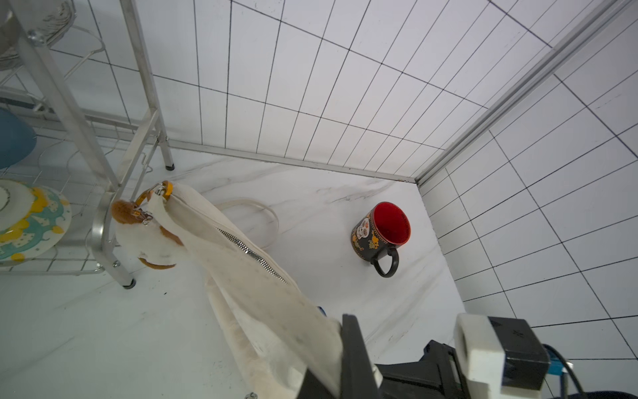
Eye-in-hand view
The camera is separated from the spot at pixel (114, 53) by 34.7cm.
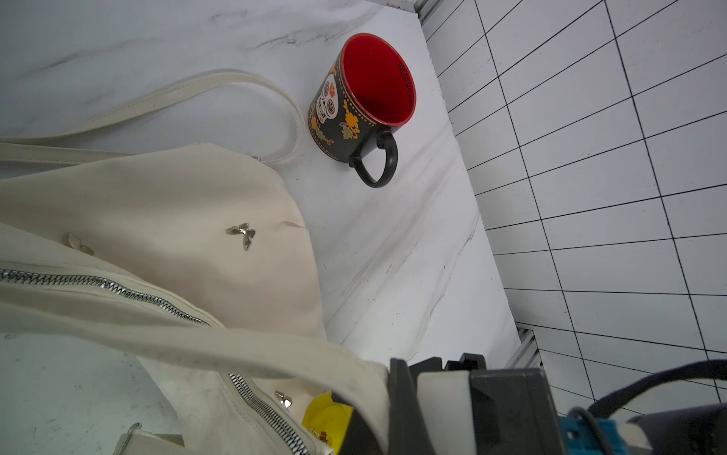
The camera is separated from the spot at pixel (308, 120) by 34.7cm.
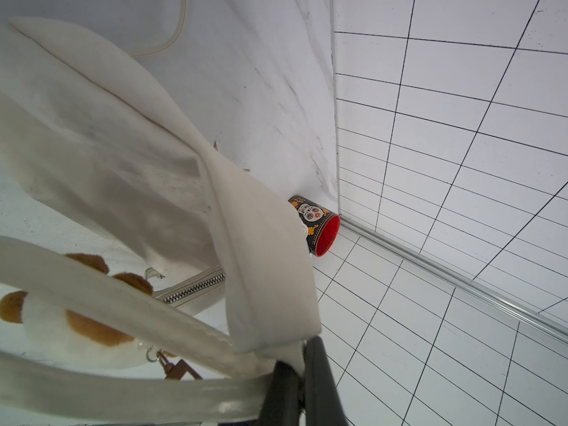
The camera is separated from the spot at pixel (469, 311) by 67.6cm.
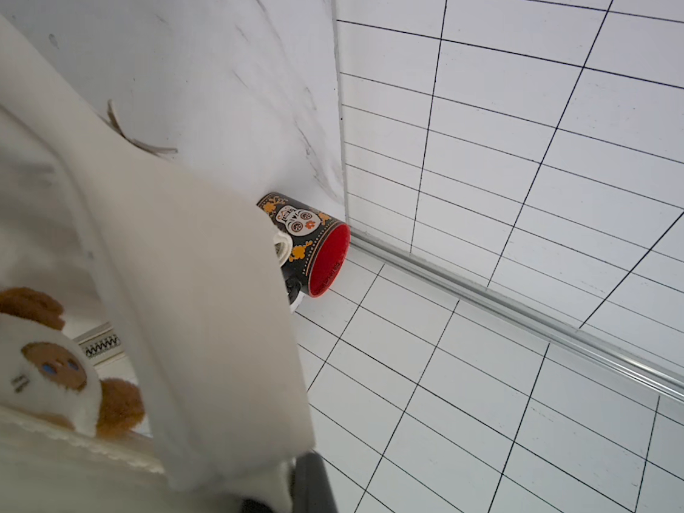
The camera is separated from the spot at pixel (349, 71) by 59.0cm.
